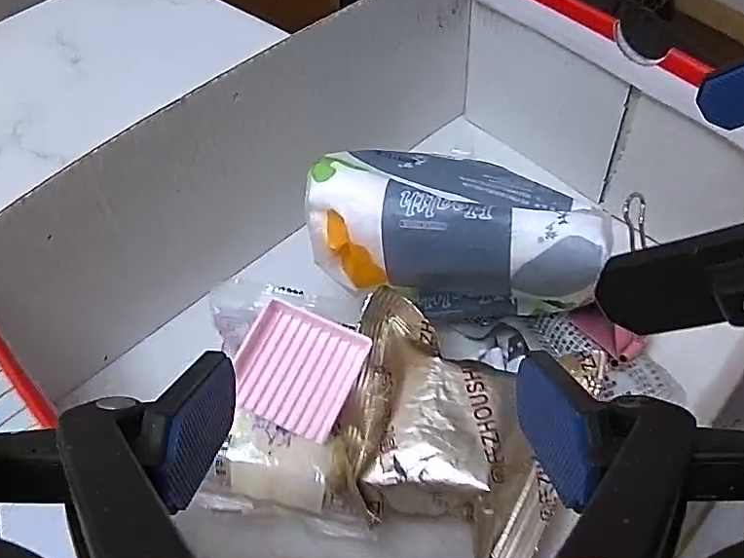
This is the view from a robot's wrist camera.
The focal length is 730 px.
**i wonder if the pink ribbed tray is wider than 0.91 inches**
yep

